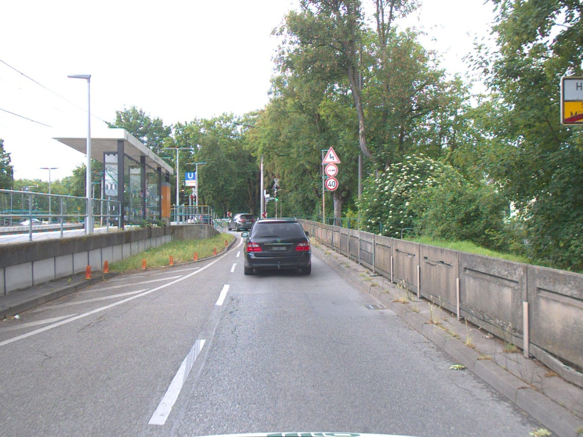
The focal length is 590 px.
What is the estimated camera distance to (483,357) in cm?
612

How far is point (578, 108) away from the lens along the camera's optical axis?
27.5ft

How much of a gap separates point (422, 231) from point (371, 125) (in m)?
6.45

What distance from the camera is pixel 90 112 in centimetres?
1538

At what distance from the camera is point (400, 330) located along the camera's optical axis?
8236 mm

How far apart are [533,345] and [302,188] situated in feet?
168

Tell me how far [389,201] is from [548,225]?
15.4 m

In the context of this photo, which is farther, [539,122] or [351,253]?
[351,253]

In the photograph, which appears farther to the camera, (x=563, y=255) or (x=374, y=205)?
(x=374, y=205)

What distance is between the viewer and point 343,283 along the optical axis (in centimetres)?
1349

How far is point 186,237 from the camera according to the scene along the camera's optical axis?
29143 mm

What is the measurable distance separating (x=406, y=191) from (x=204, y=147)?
143 ft

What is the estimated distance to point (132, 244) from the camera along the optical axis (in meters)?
19.5

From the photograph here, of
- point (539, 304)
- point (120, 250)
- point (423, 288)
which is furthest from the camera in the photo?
point (120, 250)

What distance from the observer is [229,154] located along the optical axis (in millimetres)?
71259

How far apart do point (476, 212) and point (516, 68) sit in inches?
378

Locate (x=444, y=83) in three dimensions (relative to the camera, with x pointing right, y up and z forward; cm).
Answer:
(772, 647, 2976)

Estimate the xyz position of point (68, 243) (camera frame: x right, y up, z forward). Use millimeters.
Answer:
(-4882, -520, 12815)

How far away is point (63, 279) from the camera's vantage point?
12783mm

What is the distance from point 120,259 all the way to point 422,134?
15837 mm

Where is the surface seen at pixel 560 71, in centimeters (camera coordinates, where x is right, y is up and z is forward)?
(572, 299, 1258)

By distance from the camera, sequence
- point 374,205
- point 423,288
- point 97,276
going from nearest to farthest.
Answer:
point 423,288 < point 97,276 < point 374,205
